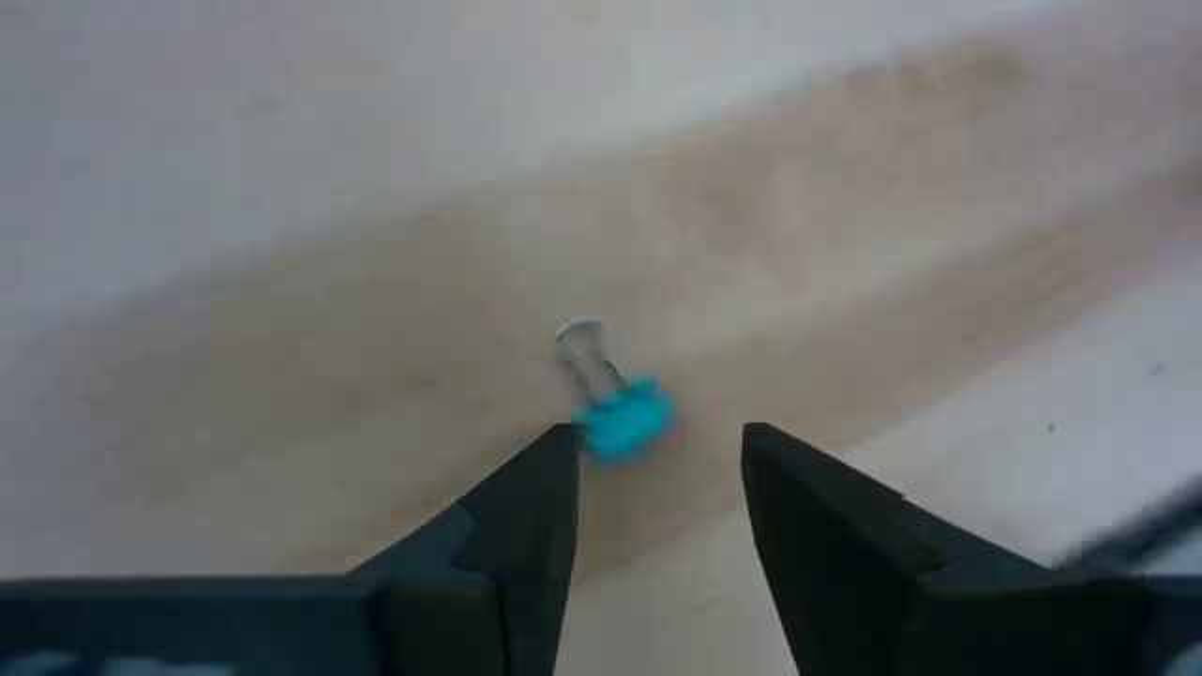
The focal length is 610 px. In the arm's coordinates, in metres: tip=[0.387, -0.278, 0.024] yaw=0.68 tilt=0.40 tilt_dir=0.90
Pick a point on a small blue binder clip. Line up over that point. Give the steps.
Small blue binder clip: pixel (616, 417)
Spot straight below the gripper: (652, 441)
Offset right in the image ~ -0.009 m
Offset up in the image ~ 0.007 m
Image right, in the arm's axes = (cos(yaw), sin(yaw)) = (cos(0.68), sin(0.68)) = (0.778, 0.629)
Image up, in the arm's axes = (-sin(yaw), cos(yaw)) = (-0.629, 0.778)
Move = offset right * image right + offset up * image up = -0.009 * (0.778, 0.629) + 0.007 * (-0.629, 0.778) = (-0.011, 0.000) m
Goal = tip + move = (0.387, -0.278) + (-0.011, 0.000) = (0.376, -0.278) m
Distance to move = sqrt((-0.011)**2 + 0.000**2) = 0.011 m
Lined up already (within 0.02 m)? 0.011 < 0.02, so yes
